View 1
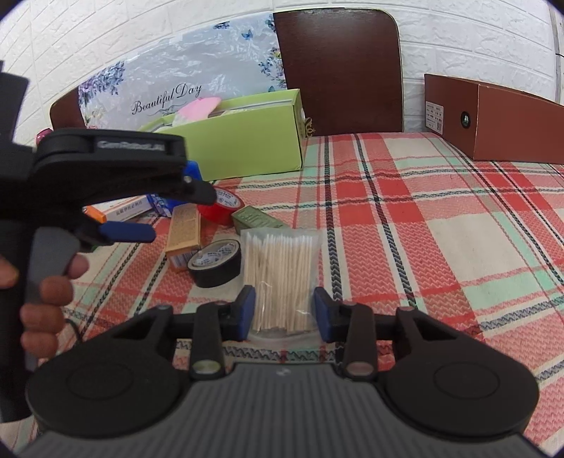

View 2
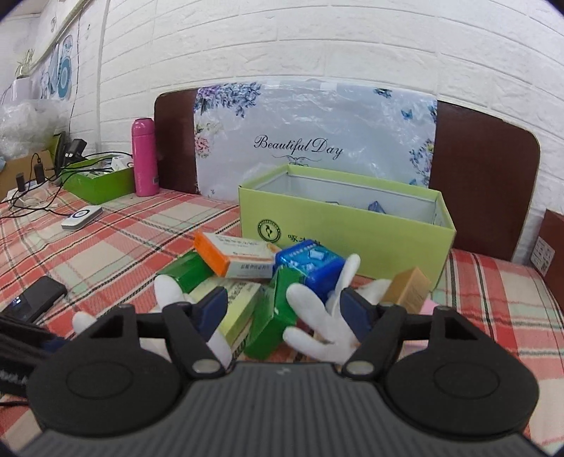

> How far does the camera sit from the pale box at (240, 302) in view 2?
Approx. 24.2 cm
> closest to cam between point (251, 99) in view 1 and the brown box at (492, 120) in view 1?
The brown box at (492, 120) in view 1
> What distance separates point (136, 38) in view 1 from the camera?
Approx. 37.3 cm
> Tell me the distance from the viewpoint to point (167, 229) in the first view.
Approx. 27.2 cm
